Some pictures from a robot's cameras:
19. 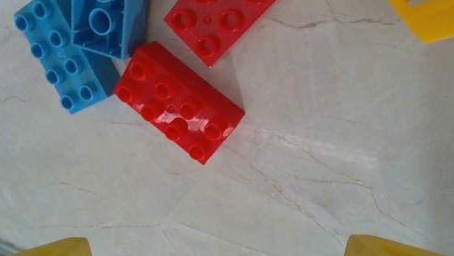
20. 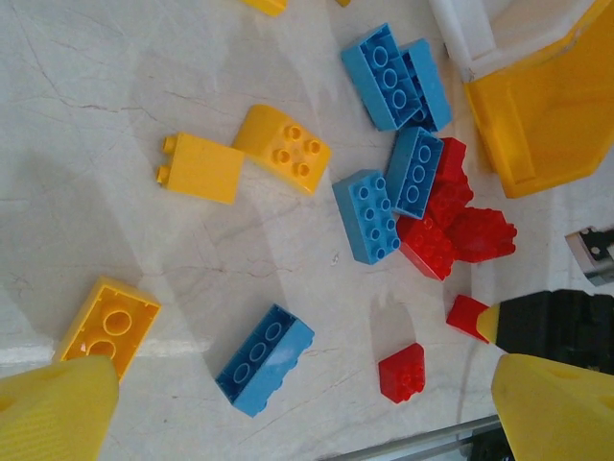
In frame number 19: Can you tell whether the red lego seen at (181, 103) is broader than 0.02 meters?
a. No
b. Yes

b

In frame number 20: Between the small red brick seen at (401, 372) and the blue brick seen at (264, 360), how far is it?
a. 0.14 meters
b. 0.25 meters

a

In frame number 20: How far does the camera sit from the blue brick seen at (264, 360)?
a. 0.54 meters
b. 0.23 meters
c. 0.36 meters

b

